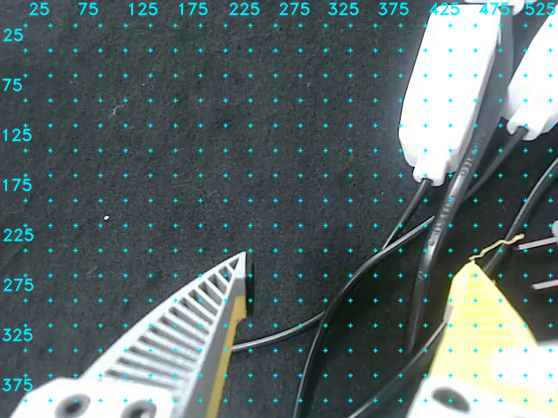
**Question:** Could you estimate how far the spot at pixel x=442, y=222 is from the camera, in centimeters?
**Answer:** Estimated at 12.8 centimetres.

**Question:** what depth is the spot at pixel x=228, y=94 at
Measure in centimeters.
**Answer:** Estimated at 17.6 centimetres.

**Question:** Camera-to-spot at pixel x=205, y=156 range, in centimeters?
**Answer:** 17.2 centimetres from the camera.

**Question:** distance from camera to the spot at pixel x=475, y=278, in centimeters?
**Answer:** Estimated at 11.9 centimetres.

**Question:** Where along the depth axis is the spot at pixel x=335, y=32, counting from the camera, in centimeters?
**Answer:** 17.0 centimetres.

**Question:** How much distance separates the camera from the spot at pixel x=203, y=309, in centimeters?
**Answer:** The camera is 10.2 centimetres from the spot at pixel x=203, y=309.

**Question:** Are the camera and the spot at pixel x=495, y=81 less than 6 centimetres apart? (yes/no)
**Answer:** no

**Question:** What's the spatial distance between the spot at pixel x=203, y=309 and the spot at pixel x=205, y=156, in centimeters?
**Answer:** Approximately 8.6 centimetres.

